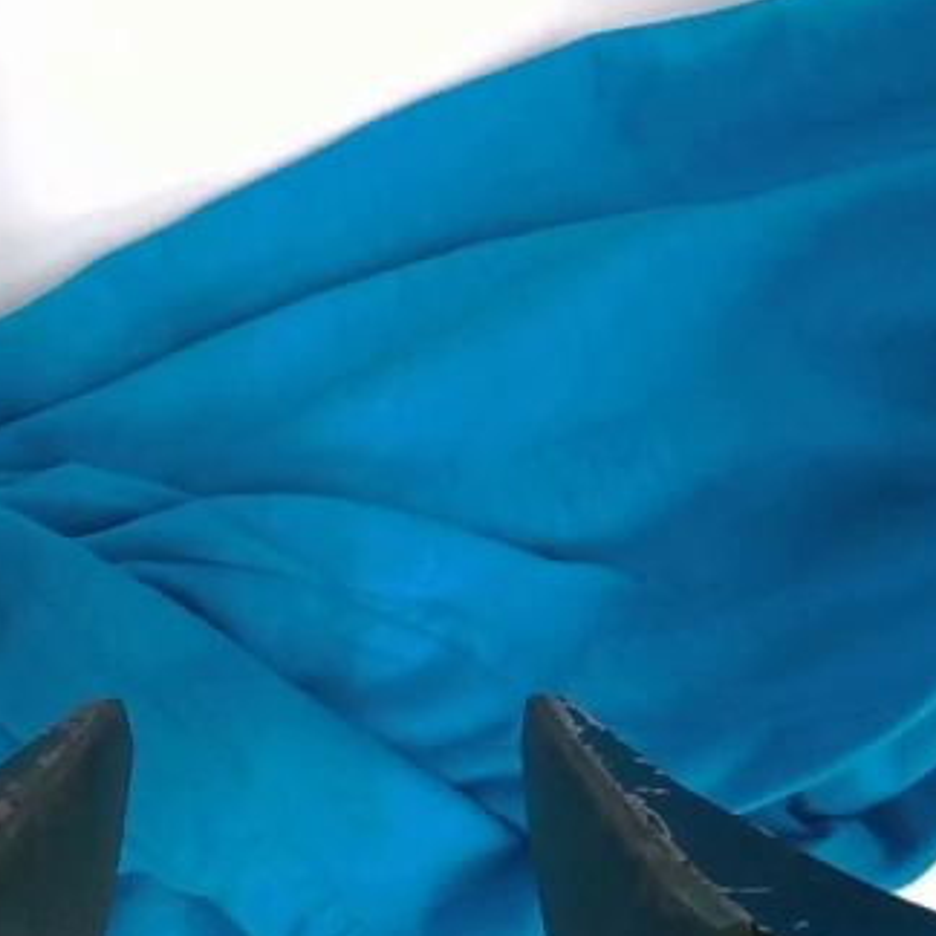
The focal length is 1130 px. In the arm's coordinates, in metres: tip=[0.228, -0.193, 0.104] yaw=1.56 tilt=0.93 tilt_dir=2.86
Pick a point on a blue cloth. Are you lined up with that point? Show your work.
Blue cloth: at (749, 379)
Where the gripper would land if lowered straight down: (229, 695)
Offset right in the picture ≈ 0.129 m
Offset up in the picture ≈ 0.066 m
Picture right, in the arm's axes = (cos(yaw), sin(yaw)) = (cos(1.56), sin(1.56)) = (0.011, 1.000)
Picture up, in the arm's axes = (-sin(yaw), cos(yaw)) = (-1.000, 0.011)
Move = offset right * picture right + offset up * picture up = 0.129 * (0.011, 1.000) + 0.066 * (-1.000, 0.011) = (-0.065, 0.130) m
Target = tip + move = (0.228, -0.193) + (-0.065, 0.130) = (0.163, -0.063) m
Distance to move = sqrt((-0.065)^2 + 0.130^2) = 0.145 m
Lined up (within 0.02 m)? 0.145 >= 0.02, so no
